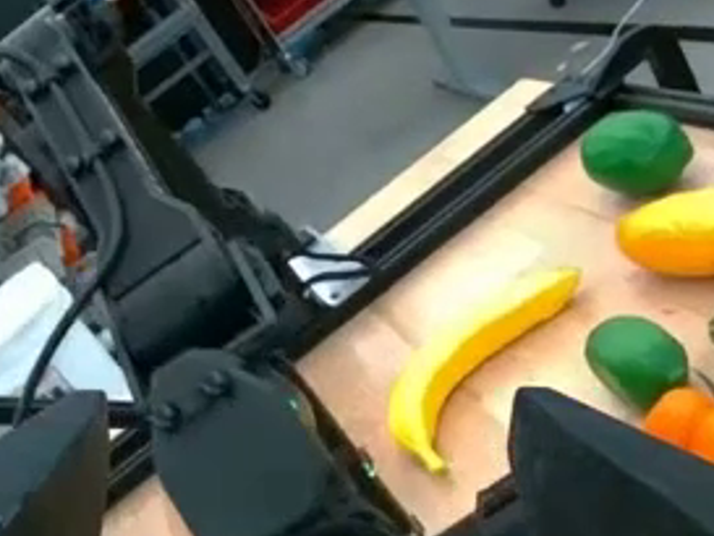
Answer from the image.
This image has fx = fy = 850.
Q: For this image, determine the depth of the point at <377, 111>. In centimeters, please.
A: It's roughly 361.2 cm from the lens.
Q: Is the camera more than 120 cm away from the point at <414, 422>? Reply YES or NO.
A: NO
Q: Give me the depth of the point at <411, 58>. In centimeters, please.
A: Estimated at 385.7 cm.
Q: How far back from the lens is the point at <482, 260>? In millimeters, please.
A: Its depth is about 773 mm.
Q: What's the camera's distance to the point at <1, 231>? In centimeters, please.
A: It's roughly 275.1 cm from the lens.
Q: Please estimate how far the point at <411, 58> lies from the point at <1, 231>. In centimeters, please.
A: Somewhere around 199.1 cm.
